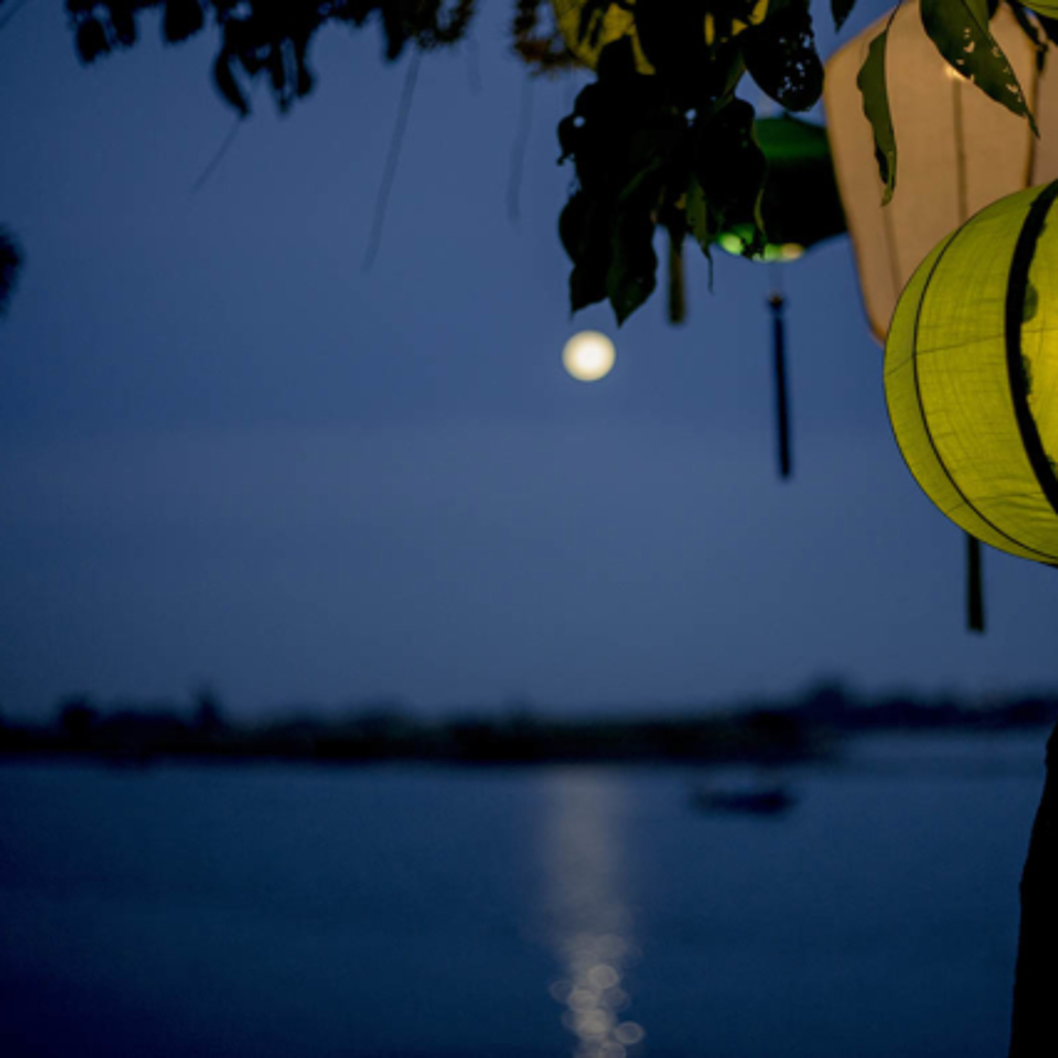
At what distance from the camera does the green leaf located at (880, 113) appear? Give it in cm. I'd estimate 118.8 centimetres.
Measure the green leaf located at (880, 113) for me, longest side. Give it in cm. 12.1 centimetres or so.
